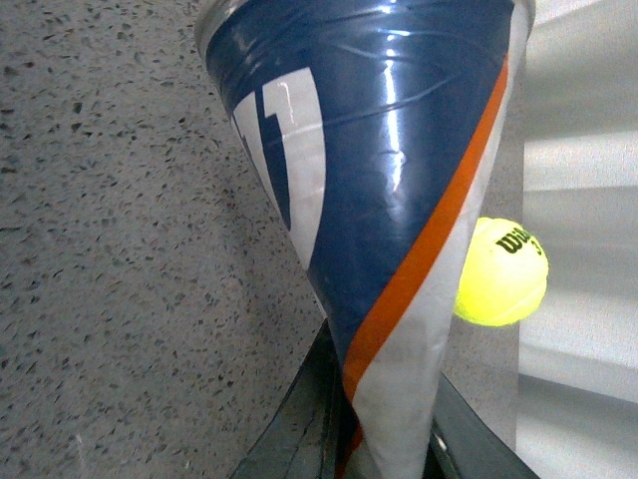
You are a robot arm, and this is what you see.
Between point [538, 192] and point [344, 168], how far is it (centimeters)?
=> 37.8 cm
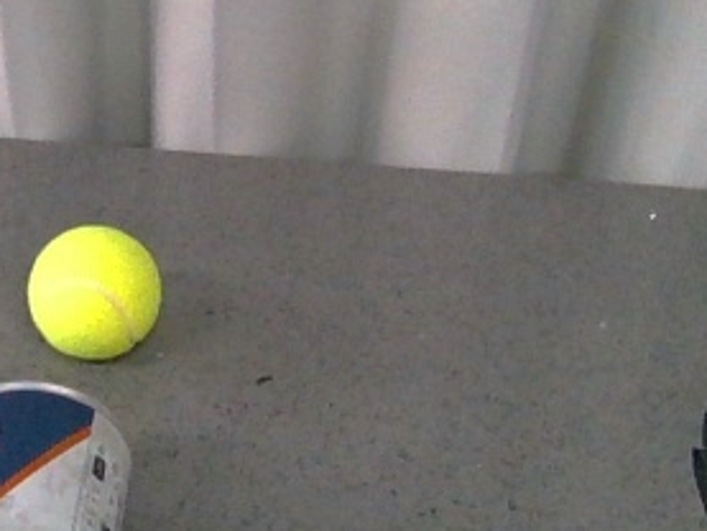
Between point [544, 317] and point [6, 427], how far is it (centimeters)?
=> 32.2 cm
